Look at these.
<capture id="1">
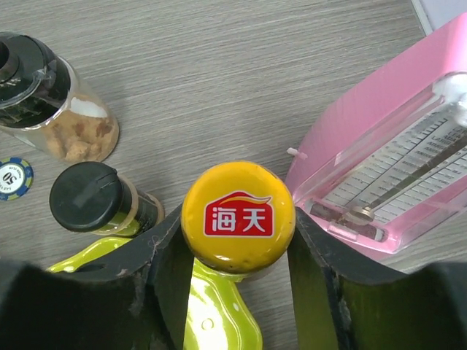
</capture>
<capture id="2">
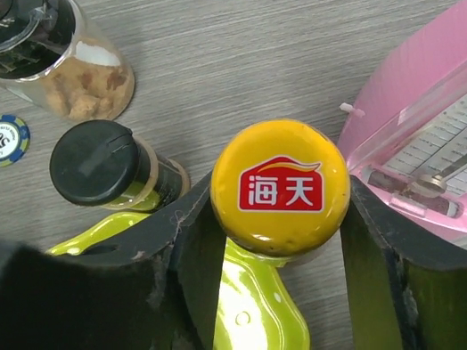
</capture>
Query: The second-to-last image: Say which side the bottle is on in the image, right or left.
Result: left
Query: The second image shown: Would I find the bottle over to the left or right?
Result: left
